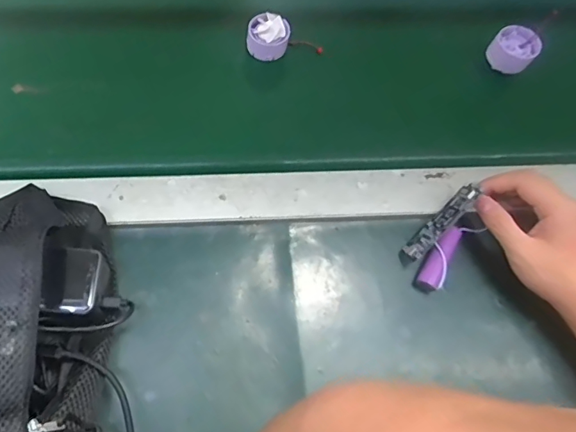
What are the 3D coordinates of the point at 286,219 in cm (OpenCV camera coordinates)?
(-0.5, 0.2, 47.0)

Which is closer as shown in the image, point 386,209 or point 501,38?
point 386,209

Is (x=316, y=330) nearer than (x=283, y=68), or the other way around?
(x=316, y=330)

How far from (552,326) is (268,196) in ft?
0.93

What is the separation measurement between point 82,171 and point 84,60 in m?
0.13

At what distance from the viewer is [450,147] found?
0.64 m

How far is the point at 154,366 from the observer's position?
0.41 metres

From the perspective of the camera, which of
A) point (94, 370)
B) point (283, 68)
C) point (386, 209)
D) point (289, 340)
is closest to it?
point (94, 370)

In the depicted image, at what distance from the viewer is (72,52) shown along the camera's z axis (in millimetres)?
492

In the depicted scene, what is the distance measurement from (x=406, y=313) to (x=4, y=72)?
48.2 cm

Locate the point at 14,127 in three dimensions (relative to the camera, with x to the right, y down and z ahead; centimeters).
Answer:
(-28.5, -9.1, 45.5)

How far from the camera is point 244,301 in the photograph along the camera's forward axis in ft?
1.43

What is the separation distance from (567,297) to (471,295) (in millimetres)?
73

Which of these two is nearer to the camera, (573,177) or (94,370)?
(94,370)

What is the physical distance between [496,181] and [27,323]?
0.41m

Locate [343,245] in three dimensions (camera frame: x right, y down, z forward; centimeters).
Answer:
(4.9, 2.7, 46.6)

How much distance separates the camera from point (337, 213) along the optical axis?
47.8 cm

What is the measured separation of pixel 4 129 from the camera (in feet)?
1.49

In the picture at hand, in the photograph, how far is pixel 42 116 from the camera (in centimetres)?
46.4

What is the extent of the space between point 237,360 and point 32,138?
301 millimetres

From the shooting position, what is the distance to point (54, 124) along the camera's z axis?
0.47 meters

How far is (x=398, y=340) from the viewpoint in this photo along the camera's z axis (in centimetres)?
44.1

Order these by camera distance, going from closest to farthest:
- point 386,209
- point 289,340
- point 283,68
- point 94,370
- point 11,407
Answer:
point 11,407 → point 94,370 → point 289,340 → point 386,209 → point 283,68
